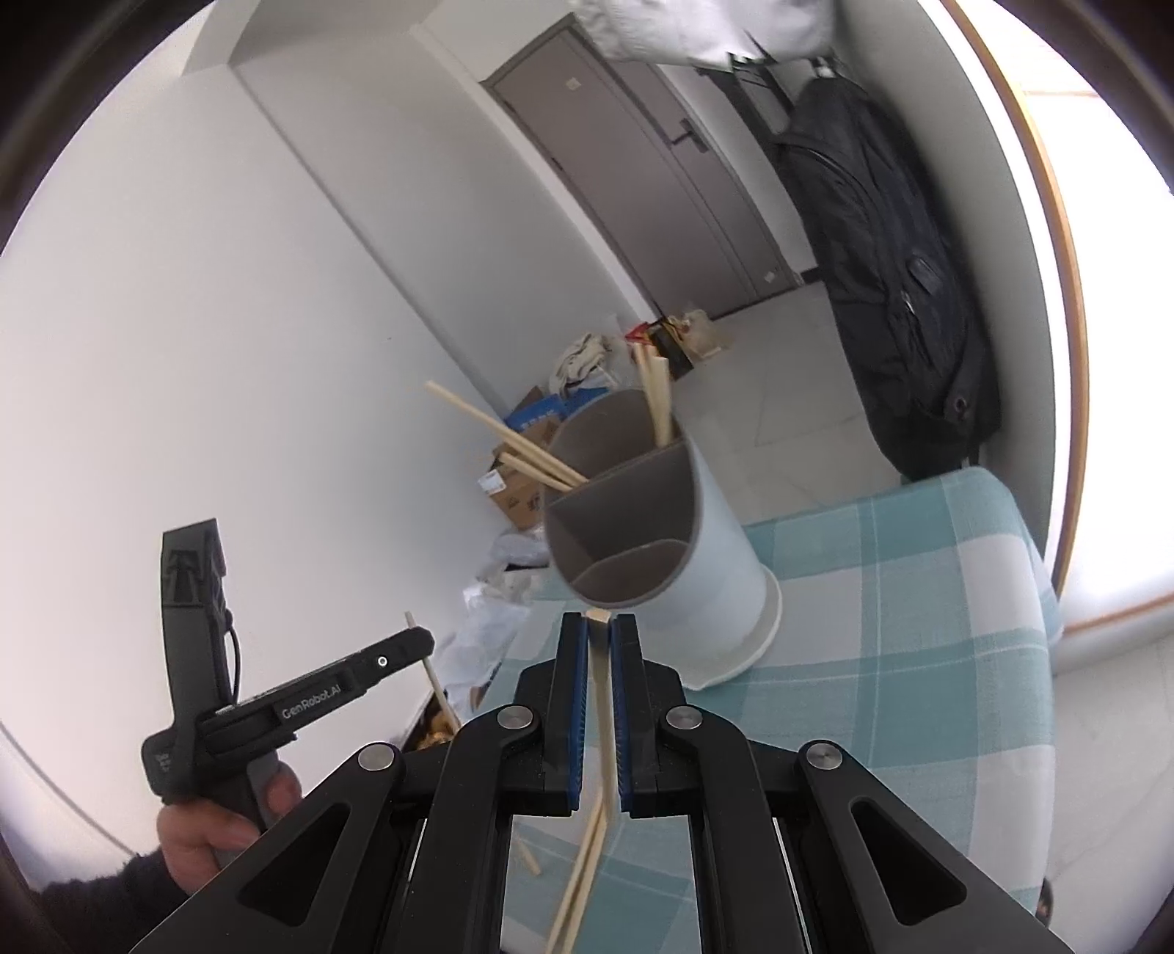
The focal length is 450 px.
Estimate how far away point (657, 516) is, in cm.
27.9
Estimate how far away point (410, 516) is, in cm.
116.1
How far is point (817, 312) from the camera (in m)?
1.669
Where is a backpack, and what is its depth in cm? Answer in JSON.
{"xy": [907, 312], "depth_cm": 31.4}
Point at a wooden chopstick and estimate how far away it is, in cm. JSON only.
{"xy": [519, 465], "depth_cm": 29.6}
